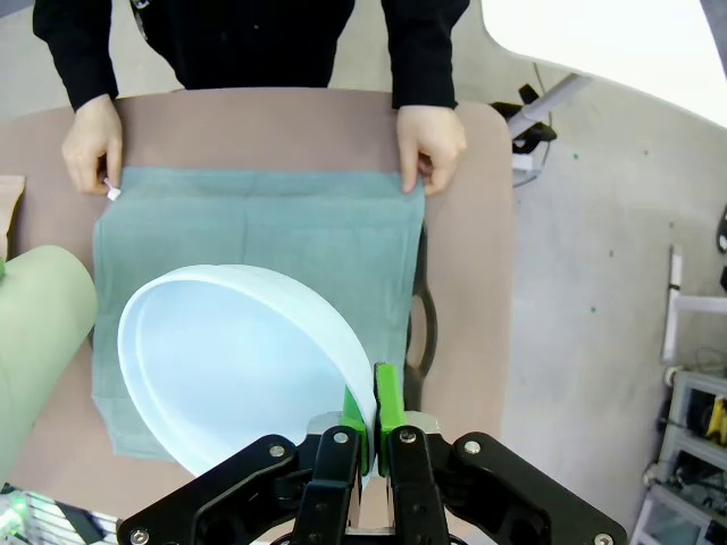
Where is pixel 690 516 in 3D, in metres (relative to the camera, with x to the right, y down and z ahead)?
(1.330, 0.974, 1.120)

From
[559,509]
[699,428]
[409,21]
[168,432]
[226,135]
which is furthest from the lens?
[699,428]

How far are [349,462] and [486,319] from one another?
424 millimetres

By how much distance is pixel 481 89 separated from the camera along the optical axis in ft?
4.585

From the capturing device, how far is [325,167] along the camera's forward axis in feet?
1.551

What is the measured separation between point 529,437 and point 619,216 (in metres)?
0.961

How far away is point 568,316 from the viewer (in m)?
1.440

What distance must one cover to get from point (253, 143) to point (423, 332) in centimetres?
30.3

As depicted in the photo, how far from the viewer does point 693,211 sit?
1.509 meters

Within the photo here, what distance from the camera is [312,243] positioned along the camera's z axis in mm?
467

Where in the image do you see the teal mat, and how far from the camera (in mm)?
(261, 227), 457 mm

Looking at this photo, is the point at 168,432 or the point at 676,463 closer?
the point at 168,432

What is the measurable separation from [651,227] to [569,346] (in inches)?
25.93

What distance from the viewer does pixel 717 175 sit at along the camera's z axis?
5.036 ft

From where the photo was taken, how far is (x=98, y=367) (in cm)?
44.8

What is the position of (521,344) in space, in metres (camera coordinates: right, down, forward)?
(0.559, 0.232, 1.426)

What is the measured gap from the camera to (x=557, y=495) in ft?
0.263

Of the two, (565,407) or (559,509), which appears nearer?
(559,509)
